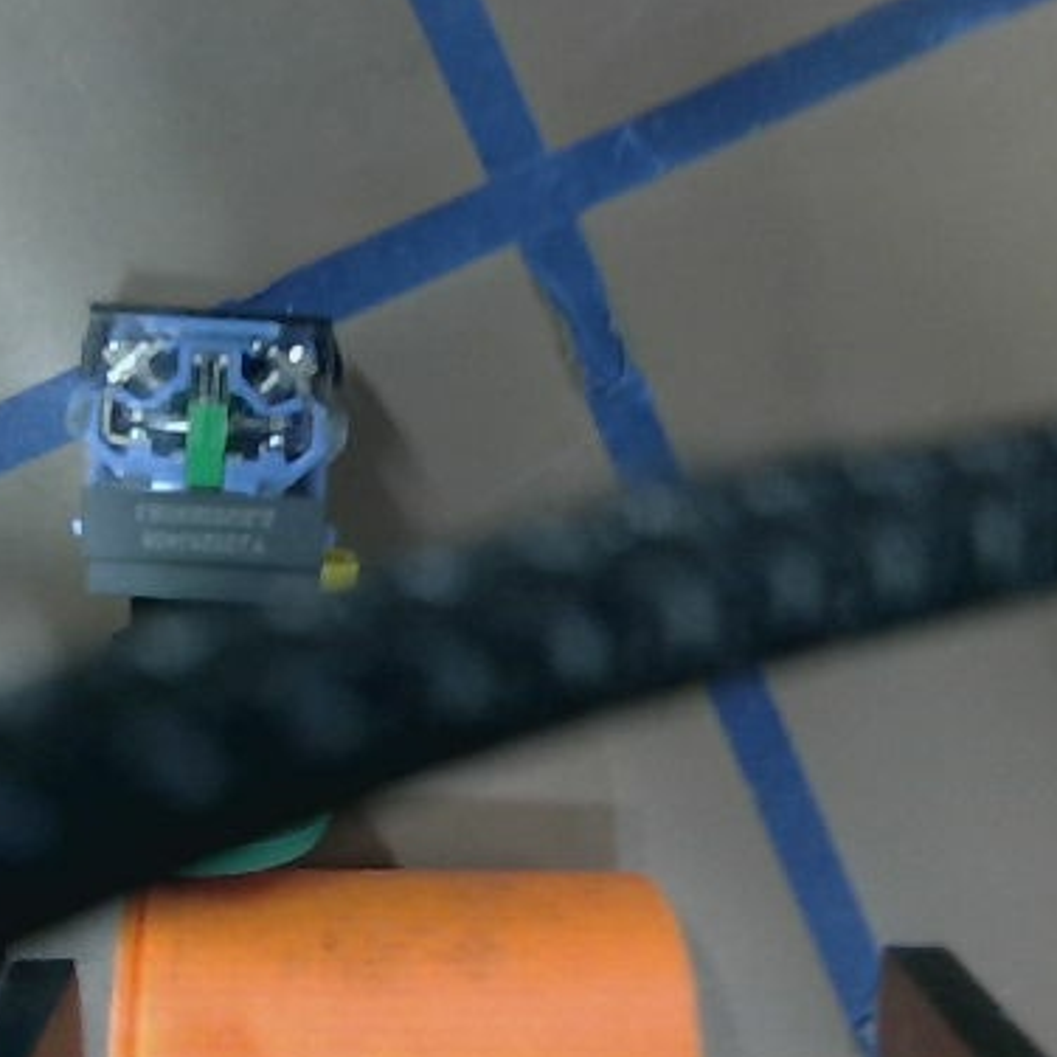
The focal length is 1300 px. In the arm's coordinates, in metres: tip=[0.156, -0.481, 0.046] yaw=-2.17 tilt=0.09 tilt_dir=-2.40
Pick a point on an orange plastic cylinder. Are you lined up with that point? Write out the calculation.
Orange plastic cylinder: pixel (333, 1030)
Going straight down, the gripper lands at: (414, 811)
Error right in the image ~ -0.016 m
Error up in the image ~ -0.017 m
Image right, in the arm's axes = (cos(yaw), sin(yaw)) = (cos(-2.17), sin(-2.17)) = (-0.564, -0.826)
Image up, in the arm's axes = (-sin(yaw), cos(yaw)) = (0.826, -0.564)
Move = error right * image right + error up * image up = -0.016 * (-0.564, -0.826) + (-0.017) * (0.826, -0.564) = (-0.005, 0.023) m
Goal = tip + move = (0.156, -0.481) + (-0.005, 0.023) = (0.151, -0.458) m
Distance to move = sqrt((-0.005)**2 + 0.023**2) = 0.024 m
Lined up (within 0.02 m)? 0.024 >= 0.02, so no
